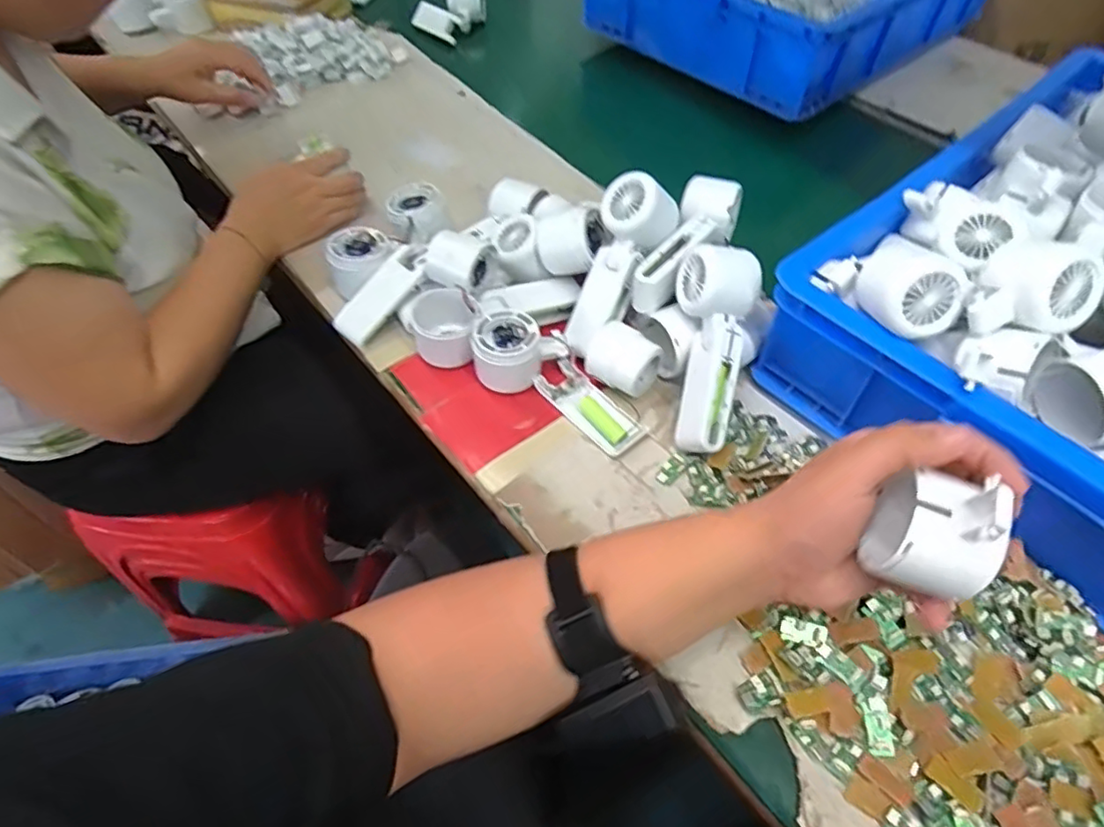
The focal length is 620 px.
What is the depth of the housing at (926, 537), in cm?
30.7
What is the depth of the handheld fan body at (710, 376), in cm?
50.7
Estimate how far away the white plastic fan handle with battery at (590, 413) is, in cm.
53.6
